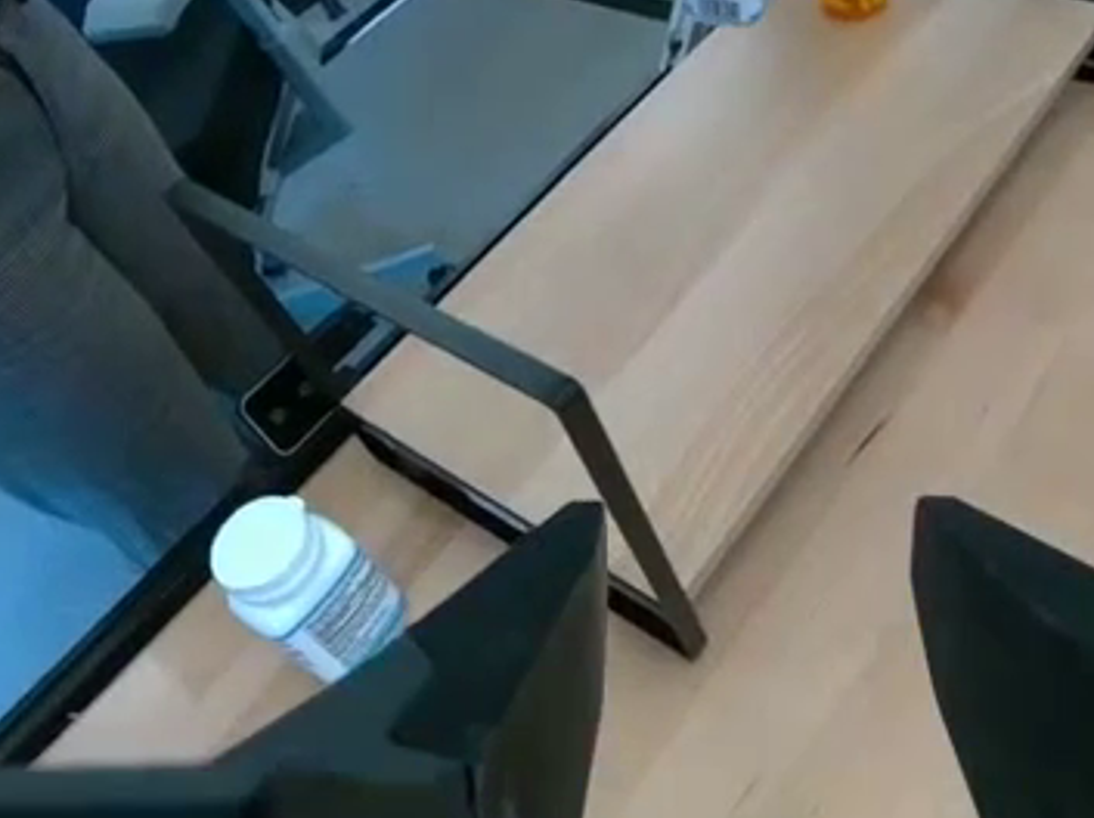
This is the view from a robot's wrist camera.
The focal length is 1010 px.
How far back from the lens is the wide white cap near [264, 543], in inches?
That's 15.0 in.
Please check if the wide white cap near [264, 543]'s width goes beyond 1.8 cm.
yes
